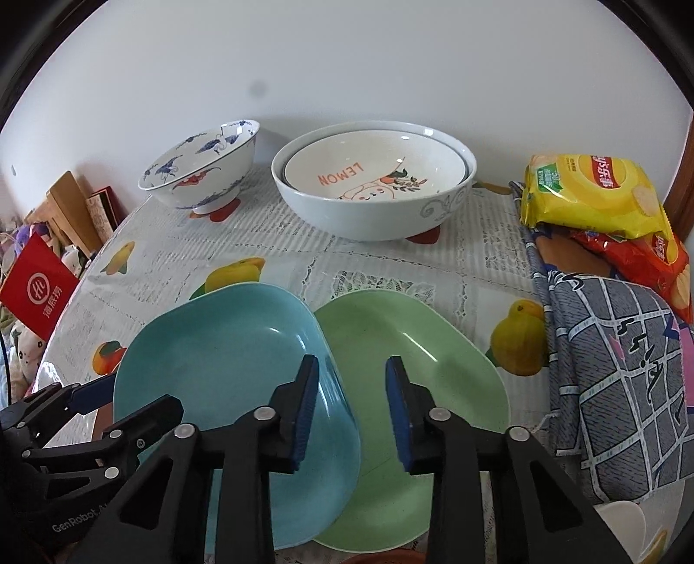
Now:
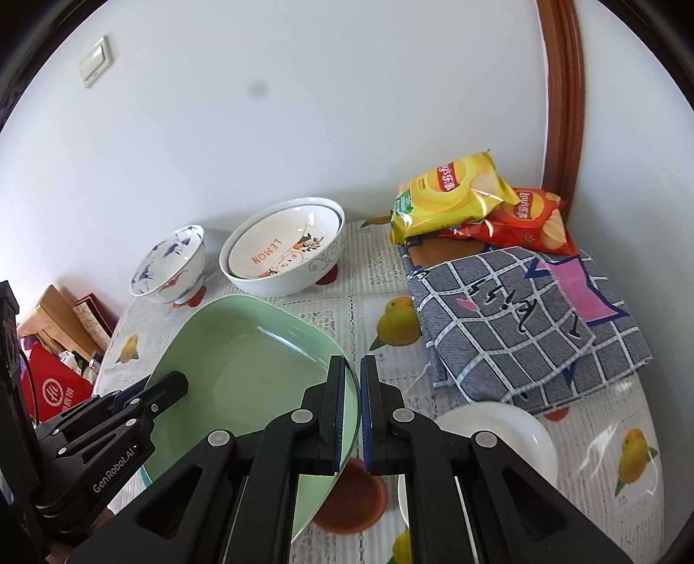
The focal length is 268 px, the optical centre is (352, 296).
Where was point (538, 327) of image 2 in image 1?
[658, 400]
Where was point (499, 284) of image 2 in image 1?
[644, 332]
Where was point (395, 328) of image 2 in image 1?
[516, 344]
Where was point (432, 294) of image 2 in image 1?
[592, 318]
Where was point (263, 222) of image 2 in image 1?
[345, 136]
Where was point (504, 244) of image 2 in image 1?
[634, 278]
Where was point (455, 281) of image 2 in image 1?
[606, 308]
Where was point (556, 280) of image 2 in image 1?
[681, 348]
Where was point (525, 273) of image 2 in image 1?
[664, 328]
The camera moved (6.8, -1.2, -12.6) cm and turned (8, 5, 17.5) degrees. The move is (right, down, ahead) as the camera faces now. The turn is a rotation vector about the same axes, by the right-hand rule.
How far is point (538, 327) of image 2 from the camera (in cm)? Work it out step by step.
Match in image 1: (658, 400)
Lens distortion: too large to triangulate
Depth ~ 23.1 cm
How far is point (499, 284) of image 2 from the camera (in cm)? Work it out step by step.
Match in image 1: (644, 332)
Lens distortion: too large to triangulate
Depth ~ 25.9 cm
